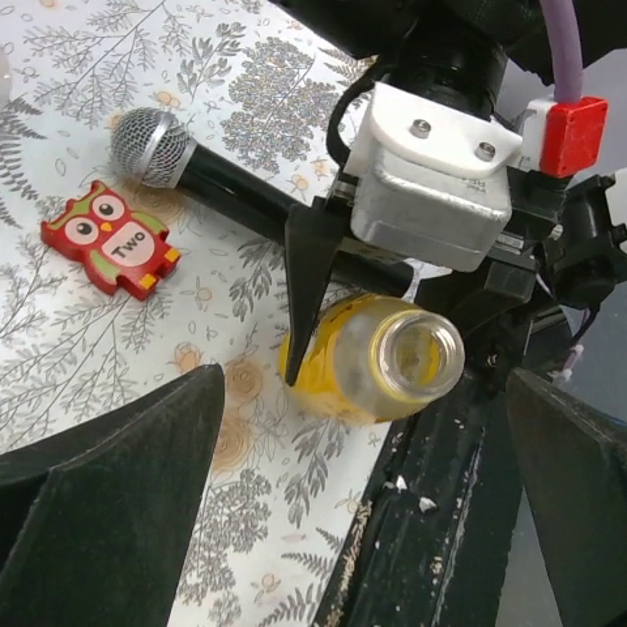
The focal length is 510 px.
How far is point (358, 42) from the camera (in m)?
0.211
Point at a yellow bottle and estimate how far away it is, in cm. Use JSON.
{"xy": [378, 358], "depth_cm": 16.6}
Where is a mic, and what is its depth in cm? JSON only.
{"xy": [158, 141], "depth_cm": 31.6}
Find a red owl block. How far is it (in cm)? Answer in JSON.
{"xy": [106, 242], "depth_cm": 30.8}
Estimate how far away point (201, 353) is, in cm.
33.6
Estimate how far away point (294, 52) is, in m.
0.473
